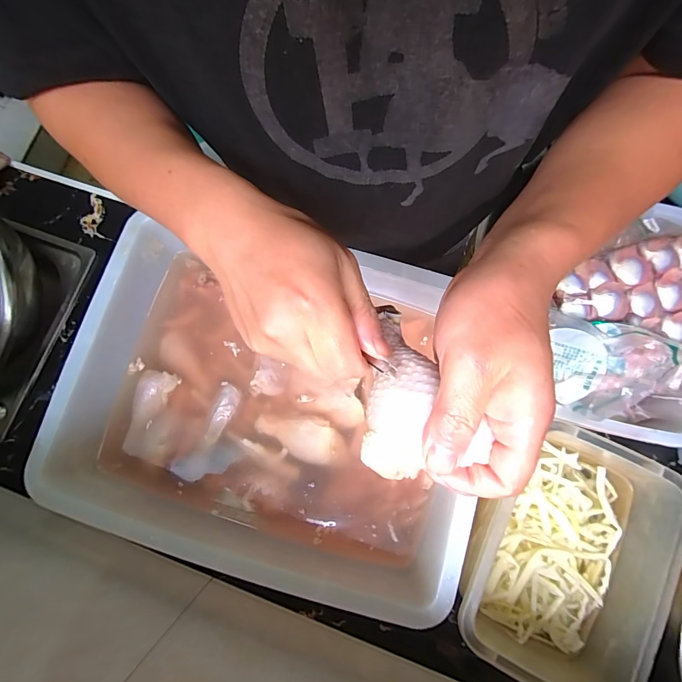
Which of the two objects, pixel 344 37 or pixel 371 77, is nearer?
pixel 344 37

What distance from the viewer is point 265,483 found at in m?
0.490

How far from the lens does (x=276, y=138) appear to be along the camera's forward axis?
0.857 ft

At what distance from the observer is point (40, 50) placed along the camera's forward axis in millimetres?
228

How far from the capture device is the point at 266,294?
0.650 feet

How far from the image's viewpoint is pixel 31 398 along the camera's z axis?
1.953 ft

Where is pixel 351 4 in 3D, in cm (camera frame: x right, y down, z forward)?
(0.6, -17.0, 19.0)

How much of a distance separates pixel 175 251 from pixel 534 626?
0.656 metres

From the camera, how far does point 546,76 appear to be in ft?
0.710

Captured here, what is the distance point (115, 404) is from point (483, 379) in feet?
1.671

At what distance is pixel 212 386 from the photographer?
530mm

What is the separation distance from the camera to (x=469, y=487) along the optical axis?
186 mm

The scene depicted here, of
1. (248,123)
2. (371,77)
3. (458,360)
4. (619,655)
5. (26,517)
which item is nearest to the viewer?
(458,360)

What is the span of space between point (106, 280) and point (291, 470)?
34.2cm

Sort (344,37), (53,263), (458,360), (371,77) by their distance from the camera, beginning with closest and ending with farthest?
1. (458,360)
2. (344,37)
3. (371,77)
4. (53,263)

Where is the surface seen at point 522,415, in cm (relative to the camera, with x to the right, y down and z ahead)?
(8.5, 3.5, 17.6)

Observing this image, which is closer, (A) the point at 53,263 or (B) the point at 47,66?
(B) the point at 47,66

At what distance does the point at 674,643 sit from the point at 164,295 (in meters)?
0.708

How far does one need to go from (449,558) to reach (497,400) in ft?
0.970

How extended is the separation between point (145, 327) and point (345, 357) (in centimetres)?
43.6

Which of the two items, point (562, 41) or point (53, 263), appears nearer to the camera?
point (562, 41)

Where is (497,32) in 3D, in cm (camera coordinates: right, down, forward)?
(7.9, -15.6, 19.0)

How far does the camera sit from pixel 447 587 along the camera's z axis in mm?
387
